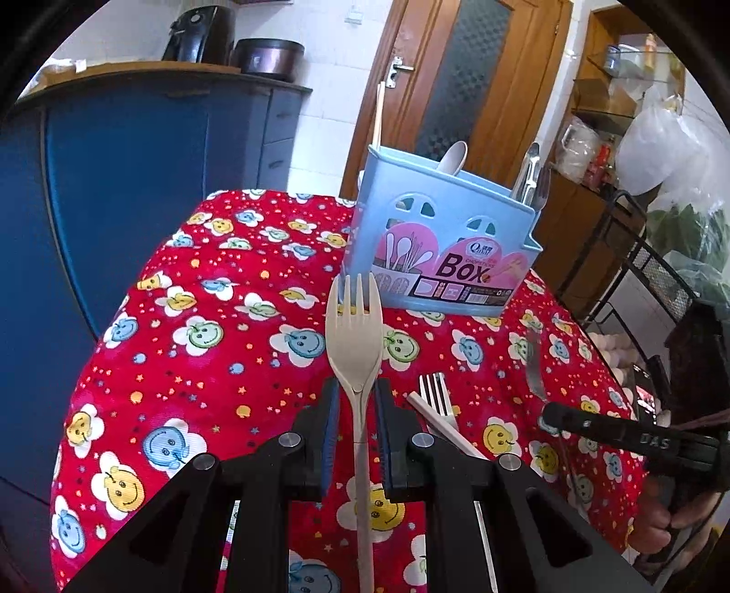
Relative to the camera, the point at 300,131 sits at a depth of 1.189 m.
Relative to the camera, the point at 305,122 sits at a depth of 1.154 m.
Relative to the camera, the point at 262,230 sits at a depth of 0.335 m.
Relative to the camera, the point at 328,107 sits at a depth of 1.102 m.
Relative to the camera, the point at 359,342 sits at a depth of 0.128 m.
Relative to the camera, the point at 462,423 sits at a depth of 0.186 m.
